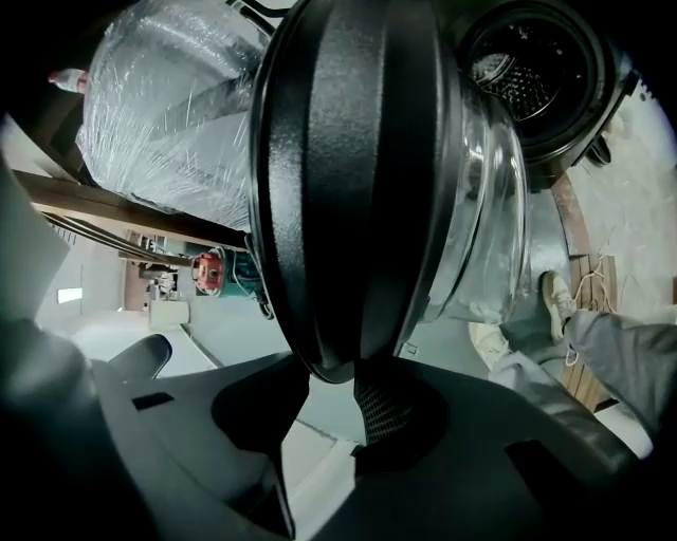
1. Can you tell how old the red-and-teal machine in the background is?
No, I can't tell its age from the photo
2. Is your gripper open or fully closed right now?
Open, with a gap between the fingers
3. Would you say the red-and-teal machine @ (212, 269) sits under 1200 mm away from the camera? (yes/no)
Yes.
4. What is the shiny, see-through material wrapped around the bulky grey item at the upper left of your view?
Clear plastic wrap
